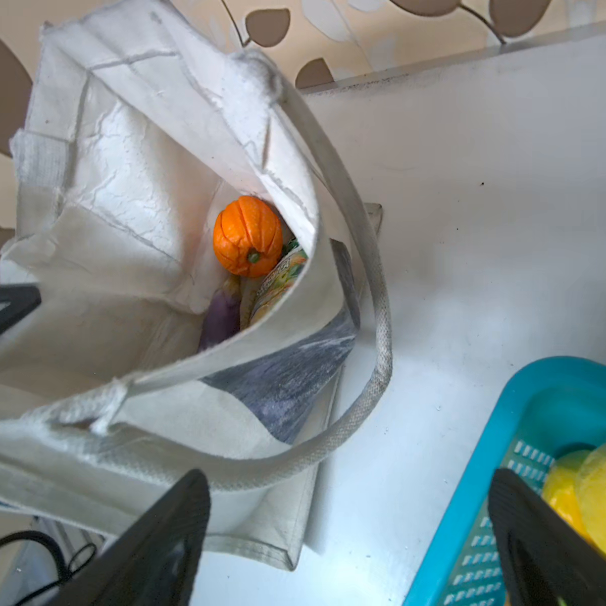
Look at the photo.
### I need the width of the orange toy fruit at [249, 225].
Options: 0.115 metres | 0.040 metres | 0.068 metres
0.068 metres

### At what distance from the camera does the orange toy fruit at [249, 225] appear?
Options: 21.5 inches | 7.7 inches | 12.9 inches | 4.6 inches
12.9 inches

